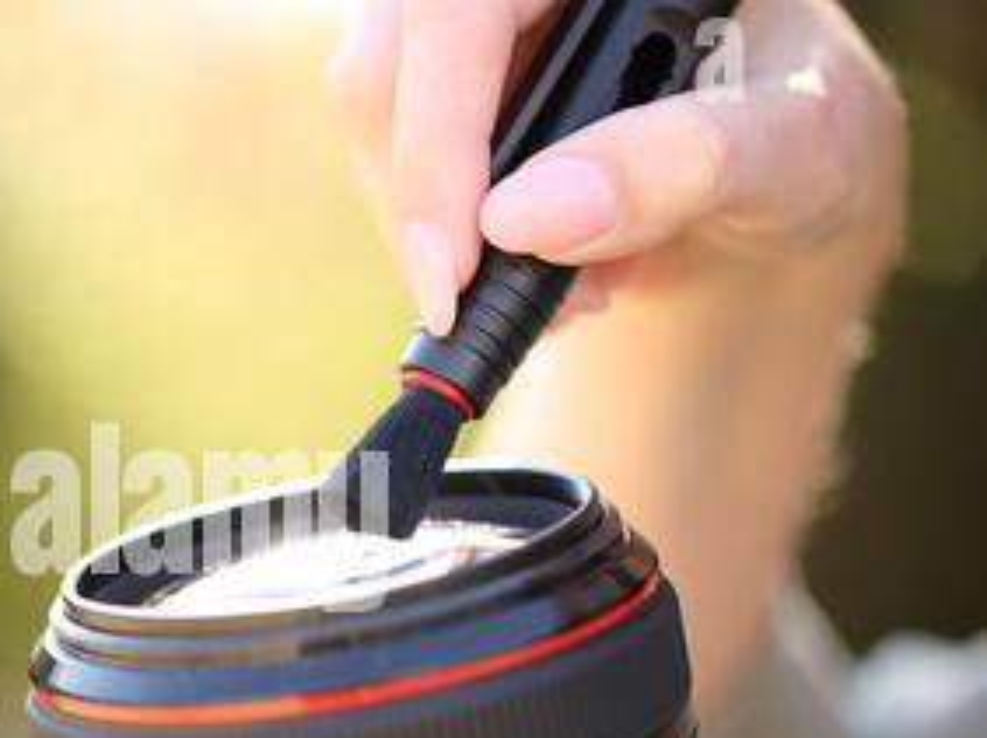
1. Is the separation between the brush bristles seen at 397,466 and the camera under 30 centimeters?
no
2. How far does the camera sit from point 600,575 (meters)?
about 0.450 meters
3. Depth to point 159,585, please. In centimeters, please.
about 48.0 centimeters
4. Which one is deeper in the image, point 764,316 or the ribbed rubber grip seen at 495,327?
point 764,316
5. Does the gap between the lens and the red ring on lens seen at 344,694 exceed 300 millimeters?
yes
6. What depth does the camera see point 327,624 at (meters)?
about 0.434 meters
